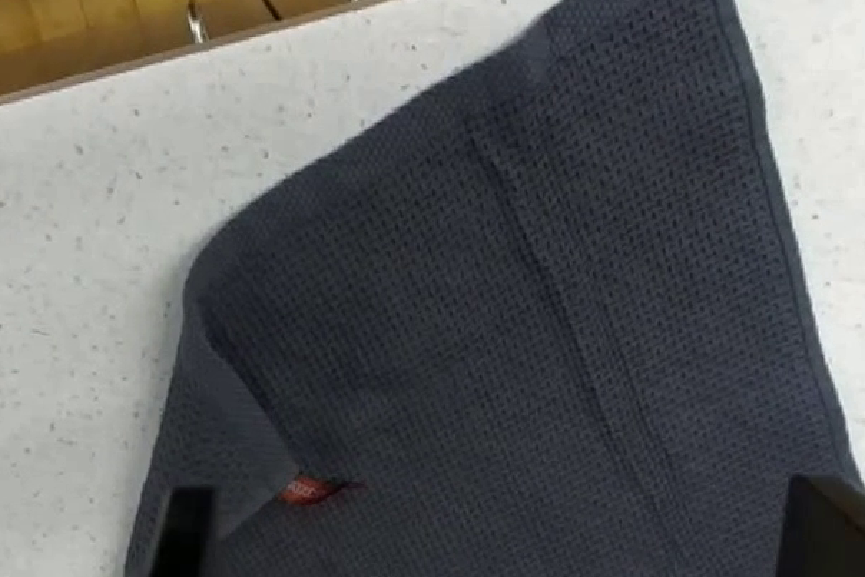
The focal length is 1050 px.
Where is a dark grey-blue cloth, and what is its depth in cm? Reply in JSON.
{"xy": [501, 334], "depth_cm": 44.5}
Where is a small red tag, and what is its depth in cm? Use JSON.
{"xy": [304, 491], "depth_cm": 46.6}
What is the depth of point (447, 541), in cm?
48.4
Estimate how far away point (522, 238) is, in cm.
42.9
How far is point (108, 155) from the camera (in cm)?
40.5
